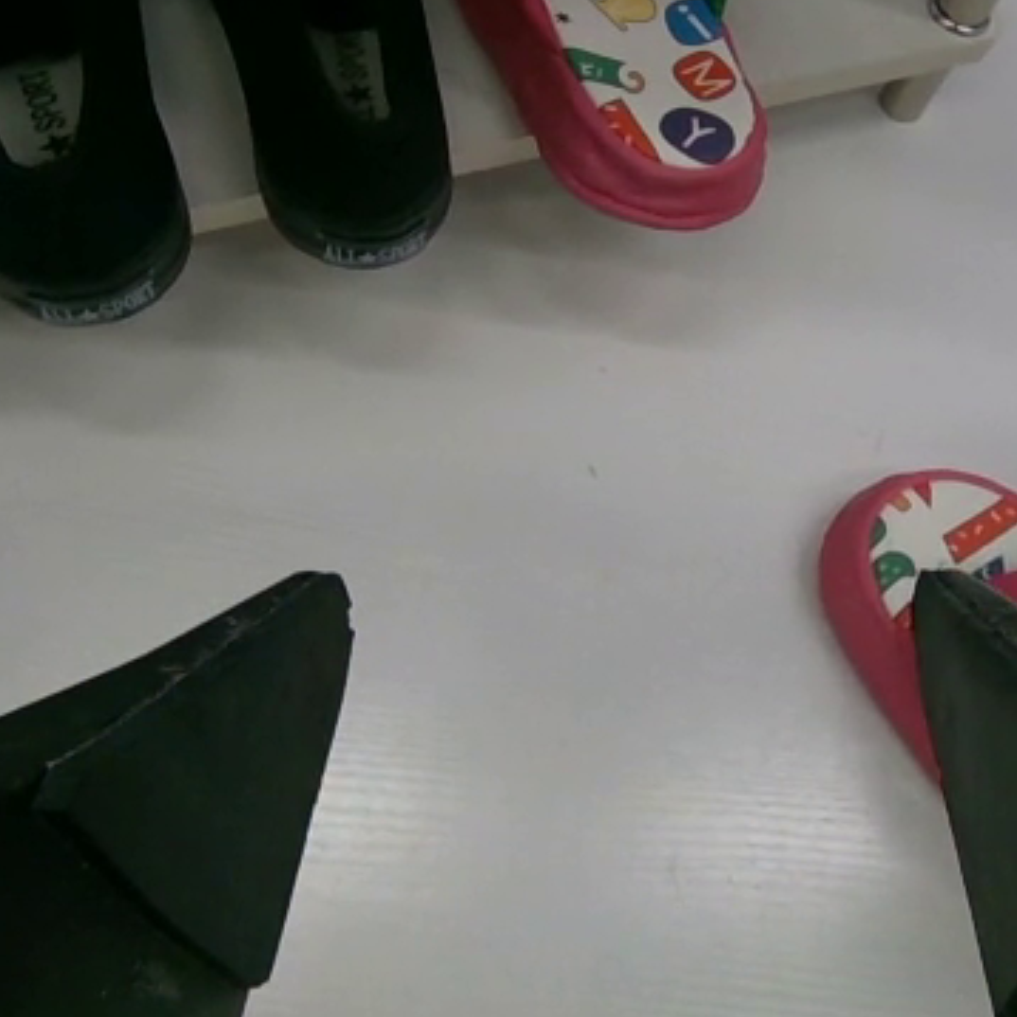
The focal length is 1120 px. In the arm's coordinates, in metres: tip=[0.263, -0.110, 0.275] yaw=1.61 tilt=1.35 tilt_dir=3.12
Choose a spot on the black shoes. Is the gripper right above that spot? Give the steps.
Black shoes: at (26, 58)
Spot straight below the gripper: (468, 850)
Offset right in the image ≈ -0.166 m
Offset up in the image ≈ 0.226 m
Image right, in the arm's axes = (cos(yaw), sin(yaw)) = (cos(1.61), sin(1.61)) = (-0.039, 0.999)
Image up, in the arm's axes = (-sin(yaw), cos(yaw)) = (-0.999, -0.039)
Move = offset right · image right + offset up · image up = -0.166 · (-0.039, 0.999) + 0.226 · (-0.999, -0.039) = (-0.219, -0.175) m
Target = tip + move = (0.263, -0.110) + (-0.219, -0.175) = (0.044, -0.285) m
Distance to move = √((-0.219)² + (-0.175)²) = 0.280 m
Lined up (within 0.02 m)? 0.280 ≥ 0.02, so no
